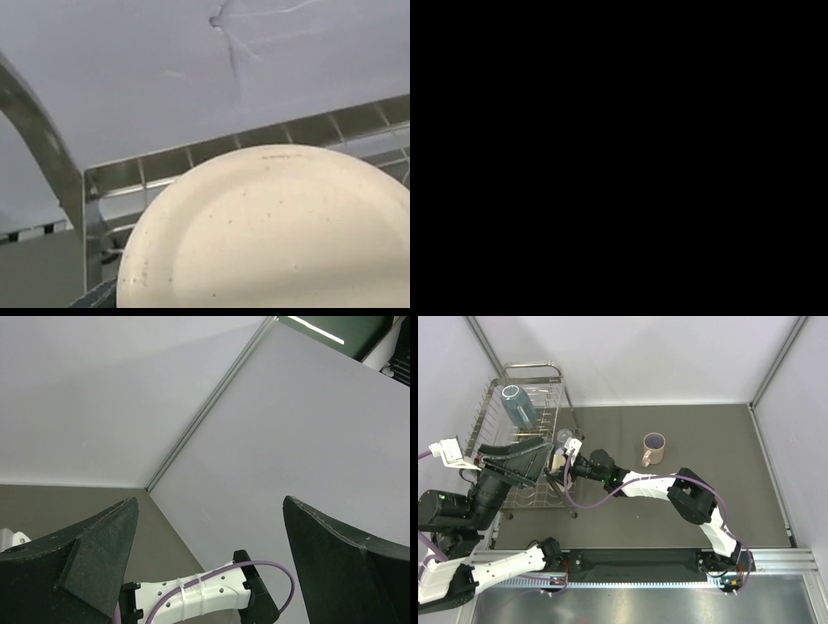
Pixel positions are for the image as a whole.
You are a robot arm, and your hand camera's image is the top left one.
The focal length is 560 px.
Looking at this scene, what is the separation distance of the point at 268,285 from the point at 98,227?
309mm

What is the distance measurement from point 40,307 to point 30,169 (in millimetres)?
141

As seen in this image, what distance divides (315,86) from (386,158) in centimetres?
9.5

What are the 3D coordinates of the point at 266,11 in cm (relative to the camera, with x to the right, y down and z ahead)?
(5.0, -11.3, 45.5)

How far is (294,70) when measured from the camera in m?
0.49

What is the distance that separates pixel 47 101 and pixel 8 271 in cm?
13.8

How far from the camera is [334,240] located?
102mm

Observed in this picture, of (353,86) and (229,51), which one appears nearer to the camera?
(229,51)

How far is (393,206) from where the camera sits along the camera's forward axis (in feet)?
0.35

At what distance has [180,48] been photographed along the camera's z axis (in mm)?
466

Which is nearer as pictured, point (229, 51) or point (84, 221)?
point (84, 221)

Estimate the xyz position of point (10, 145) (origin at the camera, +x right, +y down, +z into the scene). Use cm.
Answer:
(-15.9, -0.6, 49.7)

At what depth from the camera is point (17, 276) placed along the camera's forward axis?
0.44 m

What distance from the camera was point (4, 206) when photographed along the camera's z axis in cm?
53.4

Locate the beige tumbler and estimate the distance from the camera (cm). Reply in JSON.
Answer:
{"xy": [287, 246], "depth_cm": 10.2}

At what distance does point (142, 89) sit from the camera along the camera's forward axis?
0.48 metres

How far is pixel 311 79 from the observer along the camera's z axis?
497mm
